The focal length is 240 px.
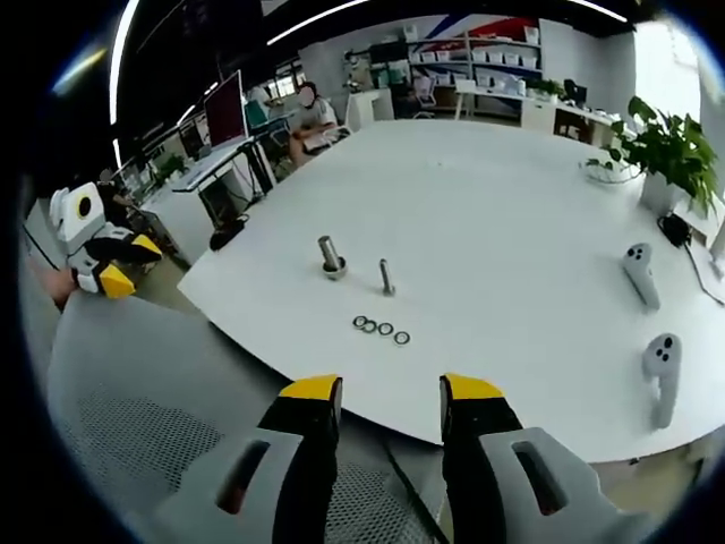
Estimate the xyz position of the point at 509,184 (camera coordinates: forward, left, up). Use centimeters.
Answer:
(47.3, -29.5, 20.3)

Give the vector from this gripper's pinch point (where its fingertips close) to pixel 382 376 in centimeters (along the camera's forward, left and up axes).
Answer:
(11.8, 1.0, -5.9)

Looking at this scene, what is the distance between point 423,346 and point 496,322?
0.312ft

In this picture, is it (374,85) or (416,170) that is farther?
(374,85)

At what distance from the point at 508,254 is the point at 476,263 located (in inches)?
2.30

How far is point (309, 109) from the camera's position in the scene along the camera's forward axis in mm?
1907

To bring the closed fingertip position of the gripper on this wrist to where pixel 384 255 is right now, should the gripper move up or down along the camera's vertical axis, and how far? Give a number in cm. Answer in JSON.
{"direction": "up", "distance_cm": 8.1}

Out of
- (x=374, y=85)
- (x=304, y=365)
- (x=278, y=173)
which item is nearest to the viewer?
(x=304, y=365)

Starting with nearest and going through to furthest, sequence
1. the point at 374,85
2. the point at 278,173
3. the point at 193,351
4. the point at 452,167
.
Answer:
the point at 193,351 → the point at 452,167 → the point at 278,173 → the point at 374,85

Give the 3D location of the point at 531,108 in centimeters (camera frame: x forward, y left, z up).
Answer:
(184.3, -170.9, 186.2)

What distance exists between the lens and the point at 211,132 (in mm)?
656

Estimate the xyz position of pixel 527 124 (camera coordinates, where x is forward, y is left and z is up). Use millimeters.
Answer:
(2013, -1696, 1721)

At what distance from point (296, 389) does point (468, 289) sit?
0.267 m

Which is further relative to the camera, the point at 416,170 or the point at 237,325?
the point at 416,170

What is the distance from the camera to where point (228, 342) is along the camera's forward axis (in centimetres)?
31.3

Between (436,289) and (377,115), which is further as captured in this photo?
(377,115)

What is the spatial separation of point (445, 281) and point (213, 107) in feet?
3.258

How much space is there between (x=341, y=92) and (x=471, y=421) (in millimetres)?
5609

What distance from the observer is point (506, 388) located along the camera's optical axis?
0.207 m

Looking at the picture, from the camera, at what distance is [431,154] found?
2.113ft

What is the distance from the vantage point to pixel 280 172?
2910mm

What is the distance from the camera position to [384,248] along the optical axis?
38.5cm

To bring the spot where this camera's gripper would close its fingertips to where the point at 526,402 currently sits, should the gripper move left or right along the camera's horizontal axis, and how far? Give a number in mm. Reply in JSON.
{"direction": "right", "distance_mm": 140}

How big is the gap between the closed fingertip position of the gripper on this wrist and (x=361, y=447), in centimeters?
13.5

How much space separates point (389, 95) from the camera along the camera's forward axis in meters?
3.213

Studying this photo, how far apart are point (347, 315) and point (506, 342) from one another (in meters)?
0.203

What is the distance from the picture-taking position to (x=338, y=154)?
779 millimetres
